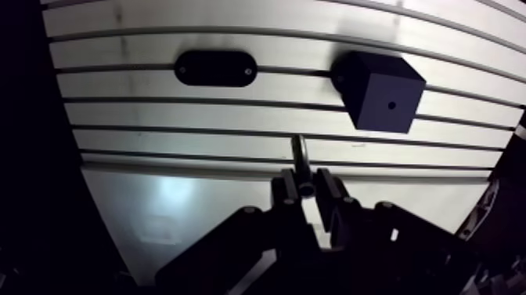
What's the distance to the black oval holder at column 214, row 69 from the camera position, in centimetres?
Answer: I'd estimate 35.0 centimetres.
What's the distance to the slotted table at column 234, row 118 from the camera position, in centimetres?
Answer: I'd estimate 41.7 centimetres.
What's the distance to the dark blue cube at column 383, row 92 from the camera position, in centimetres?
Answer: I'd estimate 30.8 centimetres.
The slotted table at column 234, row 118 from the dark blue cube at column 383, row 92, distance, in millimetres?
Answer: The distance is about 203 millimetres.
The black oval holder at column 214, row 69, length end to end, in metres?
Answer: 0.105 metres.
